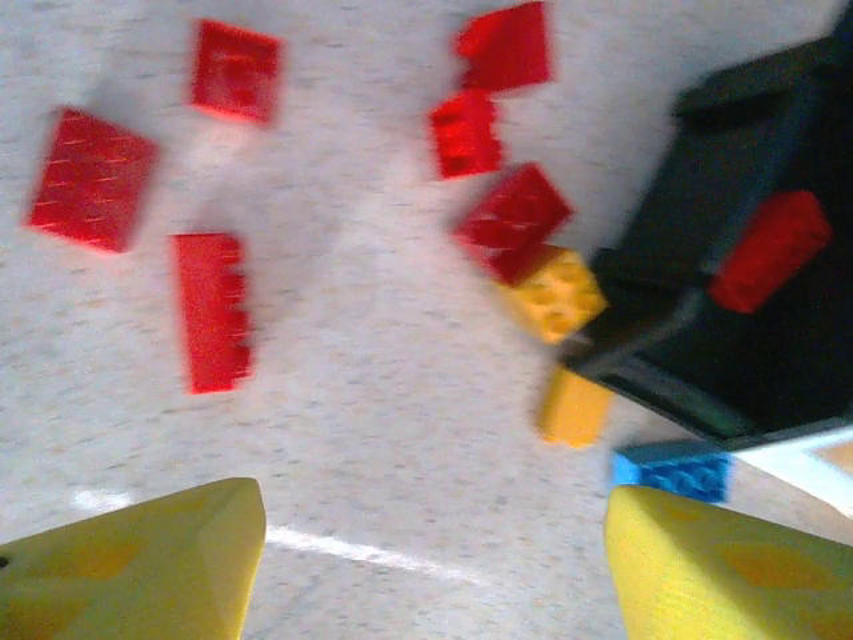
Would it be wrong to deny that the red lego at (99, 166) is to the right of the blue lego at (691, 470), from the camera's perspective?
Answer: No.
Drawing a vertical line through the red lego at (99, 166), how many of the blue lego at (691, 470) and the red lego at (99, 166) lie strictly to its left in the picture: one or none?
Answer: None.
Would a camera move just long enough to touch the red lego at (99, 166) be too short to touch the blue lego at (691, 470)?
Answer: Yes.
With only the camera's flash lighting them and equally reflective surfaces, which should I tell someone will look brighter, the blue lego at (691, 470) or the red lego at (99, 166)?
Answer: The red lego.
